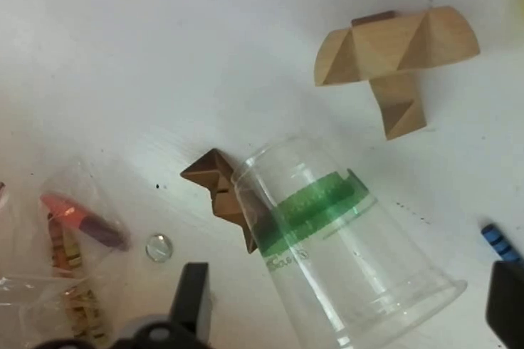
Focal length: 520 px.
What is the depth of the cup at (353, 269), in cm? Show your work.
Real span ~ 13.3 cm
Edges: (285, 140), (391, 340)
Span in pixels = sqrt((391 - 285)**2 + (340 - 140)**2) = 226 px
Depth = focal length * real span / span in pixels = 520 * 13.3 / 226 = 30.6 cm
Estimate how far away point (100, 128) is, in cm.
34.1
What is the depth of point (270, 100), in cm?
30.1
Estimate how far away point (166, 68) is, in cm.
31.8
